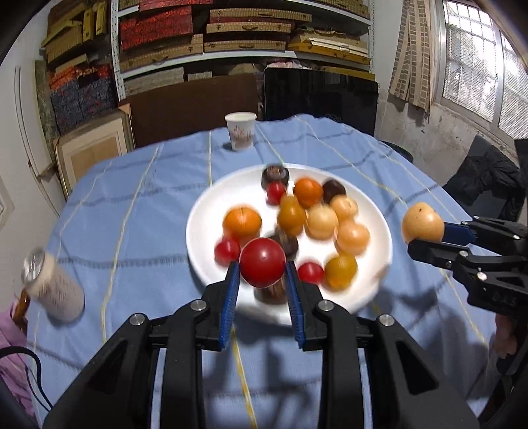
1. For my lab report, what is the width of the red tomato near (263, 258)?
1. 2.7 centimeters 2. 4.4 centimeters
1
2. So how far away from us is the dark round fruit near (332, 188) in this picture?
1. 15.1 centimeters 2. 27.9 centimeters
2
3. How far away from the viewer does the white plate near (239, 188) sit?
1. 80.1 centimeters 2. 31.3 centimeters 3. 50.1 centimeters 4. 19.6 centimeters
2
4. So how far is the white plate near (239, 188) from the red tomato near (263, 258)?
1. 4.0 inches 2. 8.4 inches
2
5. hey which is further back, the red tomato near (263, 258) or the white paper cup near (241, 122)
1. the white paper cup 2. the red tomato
1
